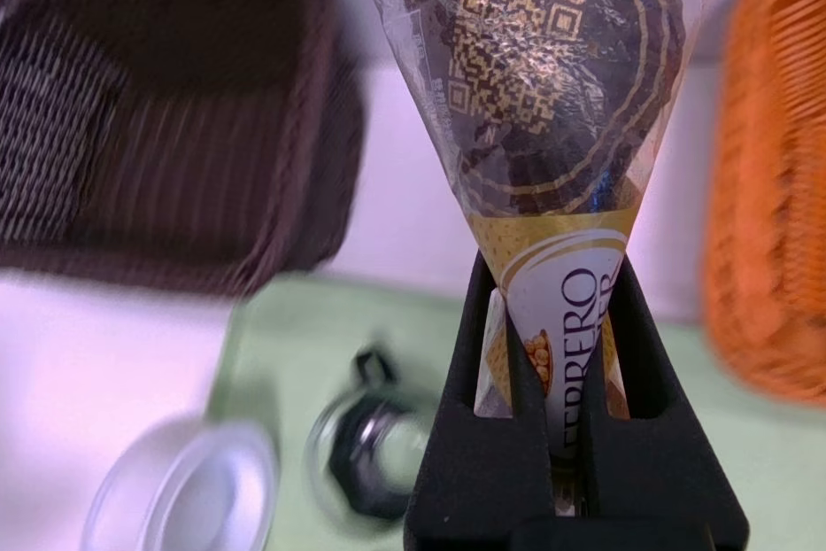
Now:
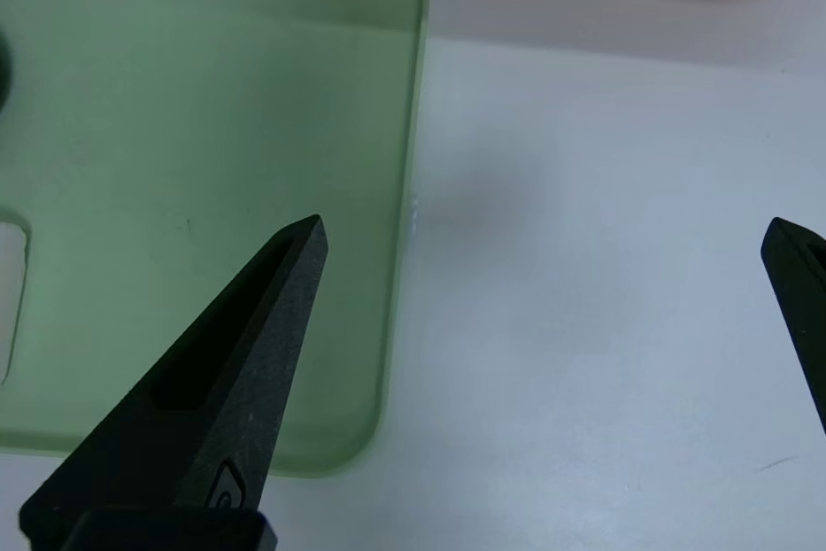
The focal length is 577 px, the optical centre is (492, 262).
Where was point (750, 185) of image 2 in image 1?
out of view
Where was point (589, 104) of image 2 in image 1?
out of view
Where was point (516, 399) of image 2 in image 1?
out of view
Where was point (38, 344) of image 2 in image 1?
out of view
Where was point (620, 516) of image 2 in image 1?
out of view
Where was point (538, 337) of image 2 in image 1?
out of view
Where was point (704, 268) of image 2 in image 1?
out of view
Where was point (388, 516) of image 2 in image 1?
out of view
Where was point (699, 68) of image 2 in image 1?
out of view
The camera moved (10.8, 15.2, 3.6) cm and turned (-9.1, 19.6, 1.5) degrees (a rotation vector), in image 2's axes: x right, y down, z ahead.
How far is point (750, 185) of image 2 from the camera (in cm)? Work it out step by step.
In image 1: out of view, so can't triangulate
Depth: about 30.6 cm
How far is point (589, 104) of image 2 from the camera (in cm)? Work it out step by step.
In image 1: out of view, so can't triangulate
Depth: about 30.5 cm
